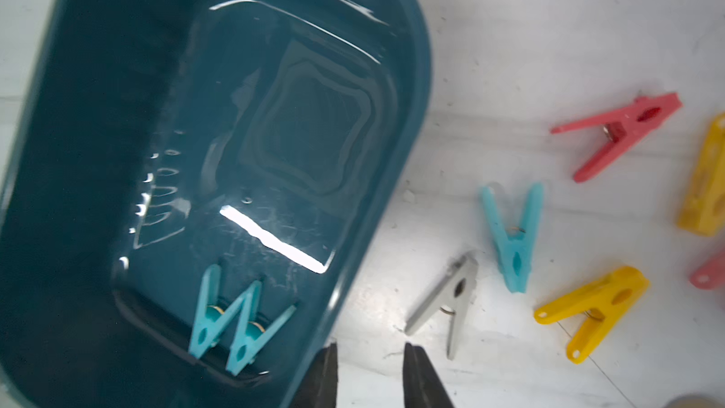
Quick one, camera's view: which side of the yellow clothespin at (606,298) is farther from the gripper, left or right? right
Pushed sideways the short way to the frame's border, which border does the blue clothespin at (515,245) hit, left or right? right
If the gripper visits the yellow clothespin at (606,298) and then comes home, is the homeward part of the trip rightward as seen from the wrist camera? no
